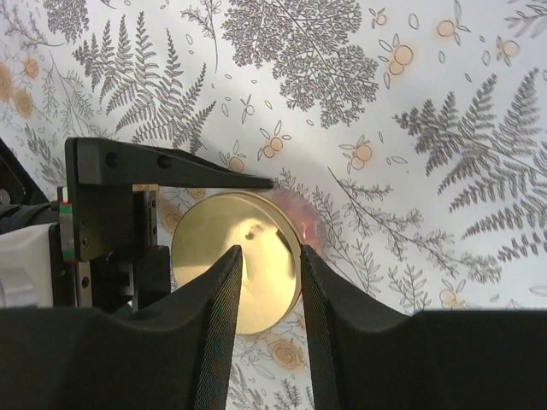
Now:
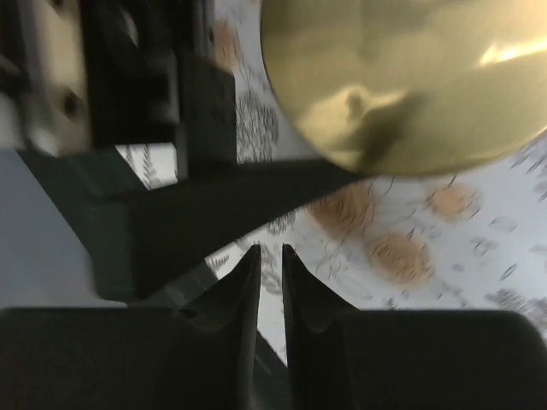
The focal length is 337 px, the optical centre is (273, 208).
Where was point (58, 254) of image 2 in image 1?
hidden
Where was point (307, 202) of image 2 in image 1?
moved
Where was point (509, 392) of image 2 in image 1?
on the gripper
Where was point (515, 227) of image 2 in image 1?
hidden
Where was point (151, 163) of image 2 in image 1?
hidden
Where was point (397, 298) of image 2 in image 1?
[289, 379]
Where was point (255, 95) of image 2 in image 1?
hidden
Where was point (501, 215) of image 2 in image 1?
hidden
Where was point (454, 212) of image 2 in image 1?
hidden
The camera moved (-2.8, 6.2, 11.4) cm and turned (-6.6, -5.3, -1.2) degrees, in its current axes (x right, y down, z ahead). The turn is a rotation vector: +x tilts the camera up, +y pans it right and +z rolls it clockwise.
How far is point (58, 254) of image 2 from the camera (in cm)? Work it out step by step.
In image 1: hidden, so can't triangulate
Depth by eye: about 35.3 cm
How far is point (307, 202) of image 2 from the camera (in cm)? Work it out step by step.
In image 1: it moved, so can't triangulate
Depth by eye: about 10.6 cm
